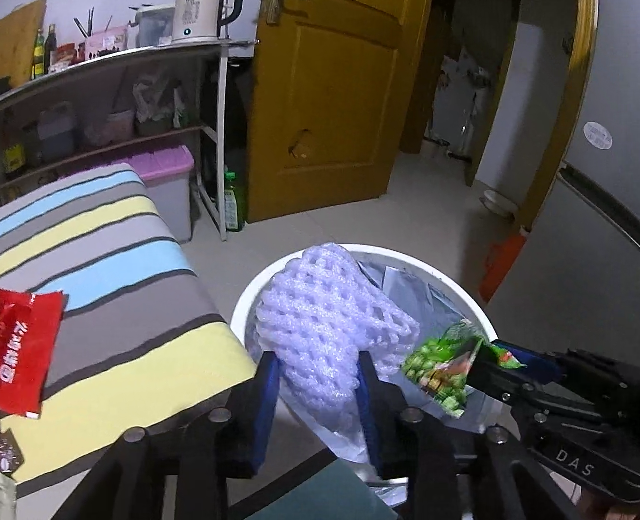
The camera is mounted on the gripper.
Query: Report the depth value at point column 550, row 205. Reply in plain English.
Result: Point column 550, row 205 lies at roughly 42.2 cm from the camera.
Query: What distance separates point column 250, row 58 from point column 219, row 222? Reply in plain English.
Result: Taking depth into account, point column 250, row 58 and point column 219, row 222 are 71.2 cm apart.
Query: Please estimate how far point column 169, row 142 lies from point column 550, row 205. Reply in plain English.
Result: As the crow flies, point column 169, row 142 to point column 550, row 205 is 123.8 cm.
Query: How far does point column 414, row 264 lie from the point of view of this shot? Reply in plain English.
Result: In camera coordinates, point column 414, row 264 has a depth of 31.1 cm.
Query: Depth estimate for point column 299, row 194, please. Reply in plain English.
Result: The distance from the camera to point column 299, row 194 comes out to 124.6 cm.
